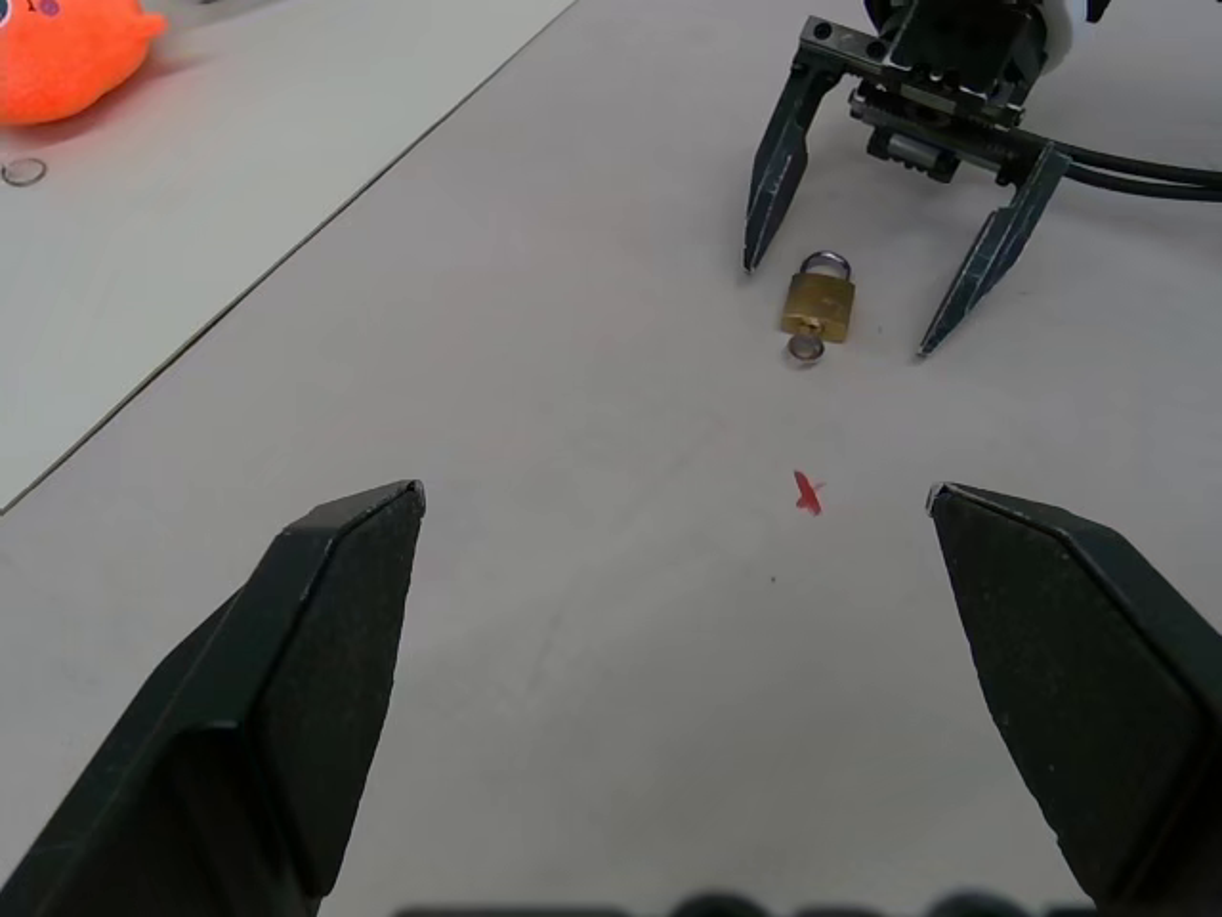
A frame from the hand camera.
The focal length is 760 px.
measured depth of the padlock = 26.1 cm
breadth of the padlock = 2.2 cm
